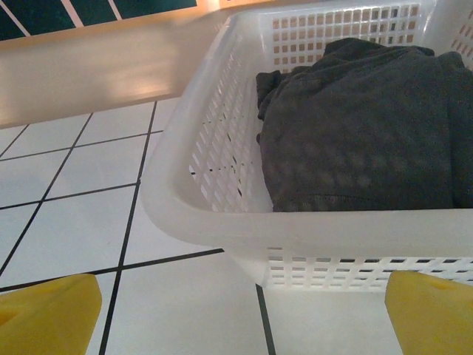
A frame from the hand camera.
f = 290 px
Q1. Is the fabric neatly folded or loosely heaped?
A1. Loosely heaped

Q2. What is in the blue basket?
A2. The basket is white; it holds dark grey cloth.

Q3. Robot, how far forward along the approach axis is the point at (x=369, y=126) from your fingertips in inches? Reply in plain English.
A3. About 5.1in along the axis.

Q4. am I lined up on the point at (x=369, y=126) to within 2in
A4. no

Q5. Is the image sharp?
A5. It is slightly soft and grainy, but the main objects are clear.

